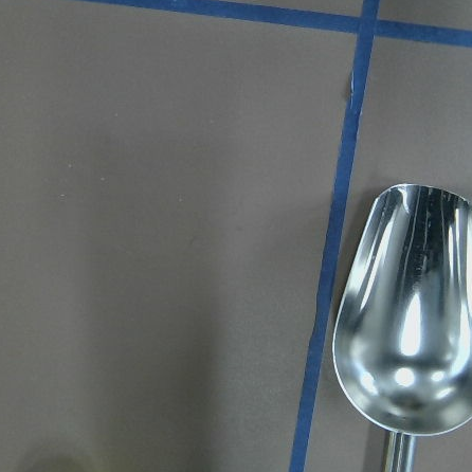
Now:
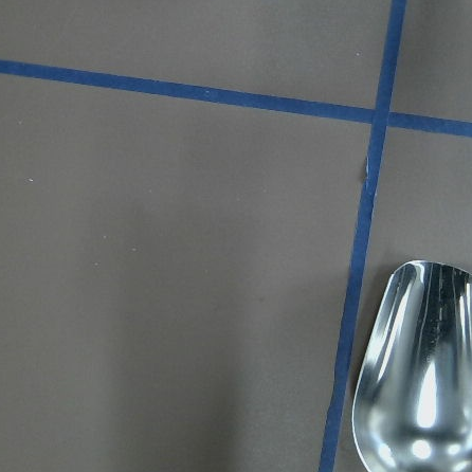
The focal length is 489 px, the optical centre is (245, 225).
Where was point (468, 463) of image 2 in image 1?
[451, 389]
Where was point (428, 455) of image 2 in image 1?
[411, 383]
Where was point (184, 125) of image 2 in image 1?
[150, 39]
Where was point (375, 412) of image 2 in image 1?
[357, 341]
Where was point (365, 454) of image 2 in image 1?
[347, 383]
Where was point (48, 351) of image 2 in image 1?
[18, 287]
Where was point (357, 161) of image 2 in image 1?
[341, 76]
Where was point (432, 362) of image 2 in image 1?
[417, 290]
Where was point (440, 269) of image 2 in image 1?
[428, 192]
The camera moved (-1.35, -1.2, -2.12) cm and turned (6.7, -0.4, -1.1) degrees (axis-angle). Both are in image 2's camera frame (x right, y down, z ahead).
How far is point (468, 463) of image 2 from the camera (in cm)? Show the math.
Same point in image 1: (451, 389)
Lens distortion: small
Without the rotation = (451, 389) rotated by (-6.7, 0.4, 1.1) degrees = (461, 460)
Shift in x = 461 - 468 = -7 px, too small to triangulate
Estimated depth ≈ 30.5 cm
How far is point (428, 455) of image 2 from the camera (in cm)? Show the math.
Same point in image 1: (411, 383)
Lens distortion: small
Without the rotation = (411, 383) rotated by (-6.7, 0.4, 1.1) degrees = (419, 453)
Shift in x = 419 - 428 = -9 px, too small to triangulate
Estimated depth ≈ 31.1 cm
